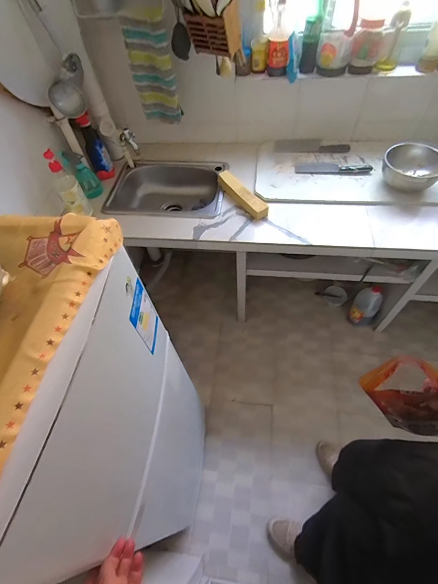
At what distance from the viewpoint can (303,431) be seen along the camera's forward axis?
133.7 centimetres

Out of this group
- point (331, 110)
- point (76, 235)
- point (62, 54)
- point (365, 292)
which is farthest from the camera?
point (365, 292)

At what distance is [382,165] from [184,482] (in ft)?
4.867

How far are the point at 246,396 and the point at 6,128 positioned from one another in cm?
136.9

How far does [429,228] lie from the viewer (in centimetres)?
104.5

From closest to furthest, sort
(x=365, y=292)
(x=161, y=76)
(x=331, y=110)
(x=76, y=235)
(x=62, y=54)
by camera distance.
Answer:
(x=76, y=235) → (x=62, y=54) → (x=161, y=76) → (x=331, y=110) → (x=365, y=292)

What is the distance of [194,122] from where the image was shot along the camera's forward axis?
128.3cm

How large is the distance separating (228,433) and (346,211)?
1074mm

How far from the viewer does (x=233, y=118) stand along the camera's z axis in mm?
1256

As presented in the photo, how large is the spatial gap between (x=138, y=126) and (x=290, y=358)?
1.275 m

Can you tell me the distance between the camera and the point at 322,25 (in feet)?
3.417

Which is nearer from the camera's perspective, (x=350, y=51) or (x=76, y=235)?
(x=76, y=235)

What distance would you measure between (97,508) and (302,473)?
991mm

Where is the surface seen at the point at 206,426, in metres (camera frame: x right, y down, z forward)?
(-0.057, 0.620, 1.367)

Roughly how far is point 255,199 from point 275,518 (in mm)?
1216

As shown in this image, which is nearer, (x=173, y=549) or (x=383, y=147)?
(x=173, y=549)

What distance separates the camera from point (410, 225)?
1.067 metres

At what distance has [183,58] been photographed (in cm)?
101.5

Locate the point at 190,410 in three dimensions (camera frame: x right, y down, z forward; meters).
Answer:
(-0.131, 0.543, 1.357)

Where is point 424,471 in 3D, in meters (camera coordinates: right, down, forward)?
(0.253, 0.221, 0.366)

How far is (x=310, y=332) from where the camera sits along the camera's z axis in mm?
1558

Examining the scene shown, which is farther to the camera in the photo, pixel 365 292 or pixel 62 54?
pixel 365 292

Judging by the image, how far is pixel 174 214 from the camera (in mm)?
1107
